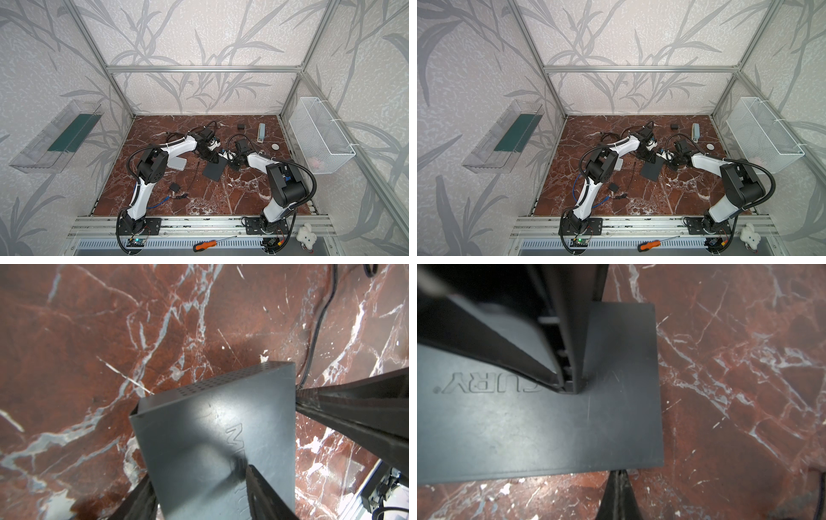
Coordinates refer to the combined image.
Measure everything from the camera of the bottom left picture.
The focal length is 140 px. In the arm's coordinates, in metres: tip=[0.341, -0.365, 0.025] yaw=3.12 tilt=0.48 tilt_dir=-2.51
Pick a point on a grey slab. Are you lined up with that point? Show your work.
Grey slab: pixel (210, 430)
Going straight down, the gripper lands at: (202, 475)
Error right in the image ≈ -0.001 m
Error up in the image ≈ 0.034 m
Image right, in the arm's axes = (cos(yaw), sin(yaw)) = (cos(3.12), sin(3.12)) = (-1.000, 0.022)
Image up, in the arm's axes = (-sin(yaw), cos(yaw)) = (-0.022, -1.000)
Move = error right * image right + error up * image up = -0.001 * (-1.000, 0.022) + 0.034 * (-0.022, -1.000) = (0.000, -0.034) m
Goal = tip + move = (0.341, -0.365) + (0.000, -0.034) = (0.341, -0.399) m
Length of the move = sqrt(0.000^2 + (-0.034)^2) = 0.034 m
Lined up (within 0.02 m)? 0.034 >= 0.02, so no
